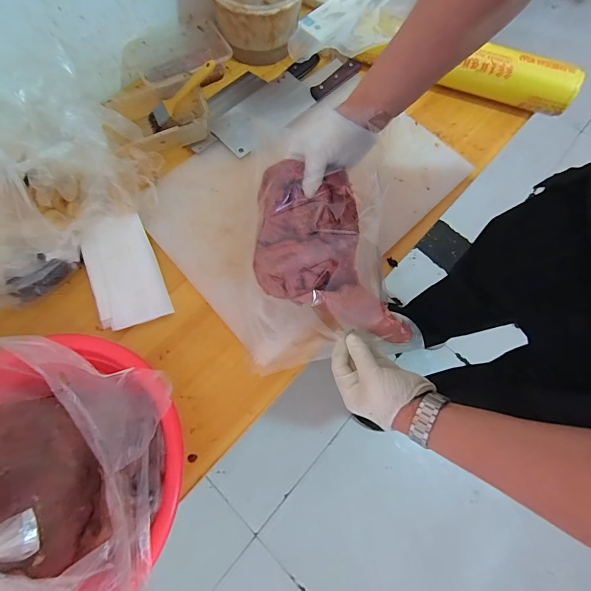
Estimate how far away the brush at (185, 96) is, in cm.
63.0
